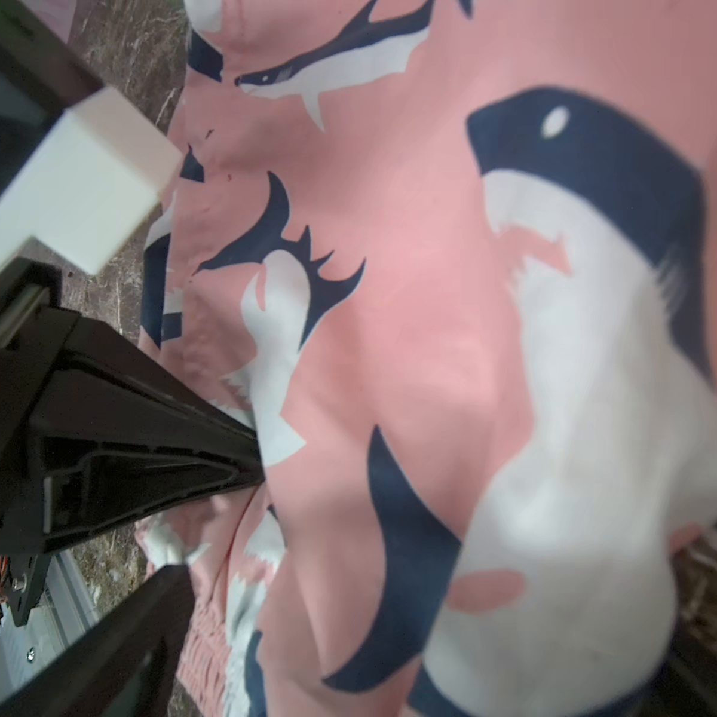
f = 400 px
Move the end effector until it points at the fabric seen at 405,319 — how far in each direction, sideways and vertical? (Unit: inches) Right 0.2 in, then up 1.9 in.
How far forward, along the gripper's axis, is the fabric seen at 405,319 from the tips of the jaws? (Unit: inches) Approximately 1.5 in.
